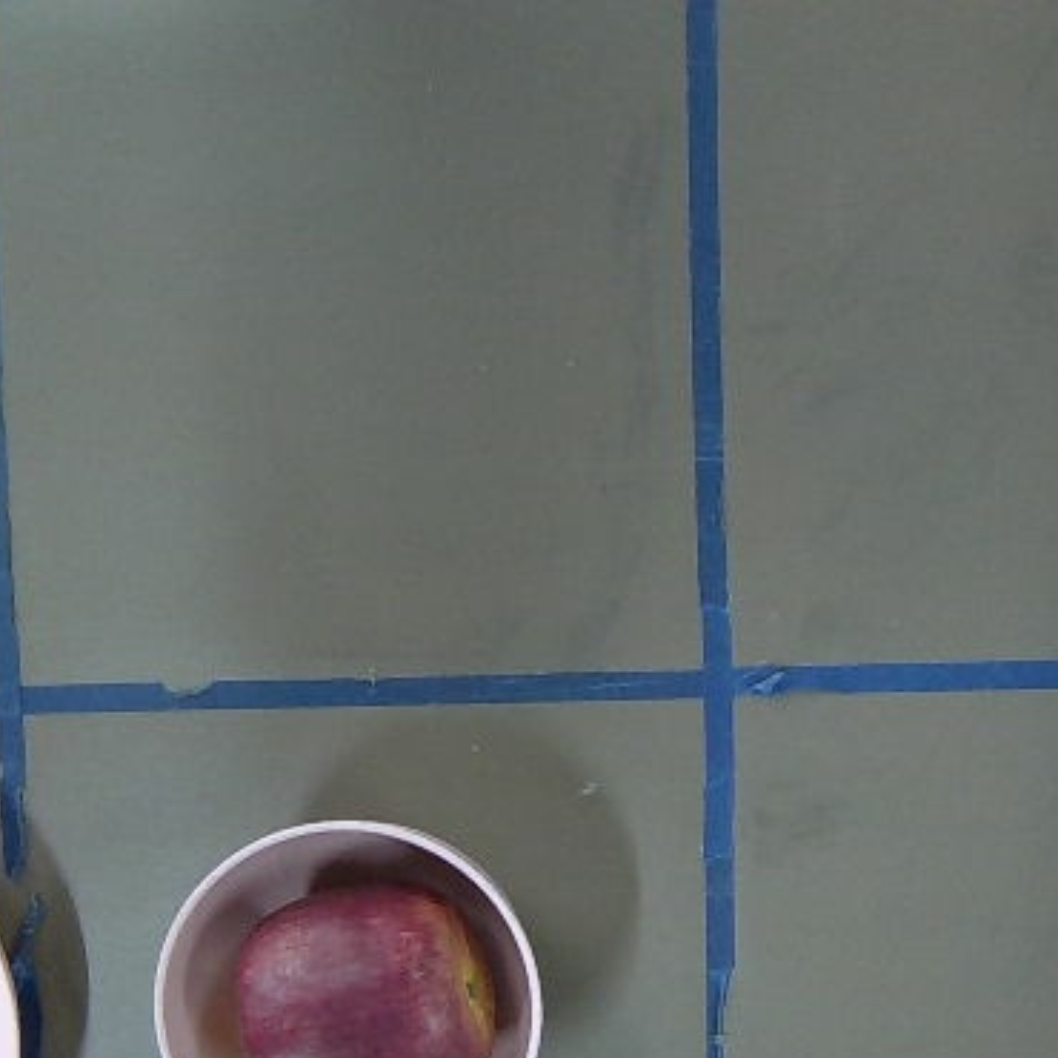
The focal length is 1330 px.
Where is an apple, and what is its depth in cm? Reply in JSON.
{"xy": [364, 987], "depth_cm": 39.9}
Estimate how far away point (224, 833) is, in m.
0.459
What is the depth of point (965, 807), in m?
0.456
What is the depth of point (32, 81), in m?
0.433
